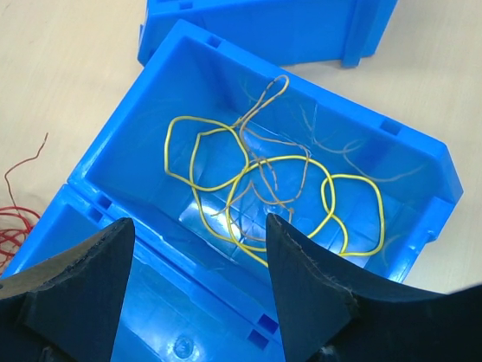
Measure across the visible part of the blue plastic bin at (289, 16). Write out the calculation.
Actual span ~ 19.5 cm
Edge pixels: (146, 17), (389, 17)
Span in pixels = 389 - 146 = 243 px
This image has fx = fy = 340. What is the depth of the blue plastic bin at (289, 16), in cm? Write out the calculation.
Distance = focal length * actual span / span in pixels = 340 * 19.5 / 243 = 27.3 cm
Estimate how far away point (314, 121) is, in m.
0.251
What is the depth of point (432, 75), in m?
0.314
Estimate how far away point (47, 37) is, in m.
0.437
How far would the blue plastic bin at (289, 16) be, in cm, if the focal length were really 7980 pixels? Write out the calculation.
Distance = focal length * actual span / span in pixels = 7980 * 19.5 / 243 = 640.4 cm
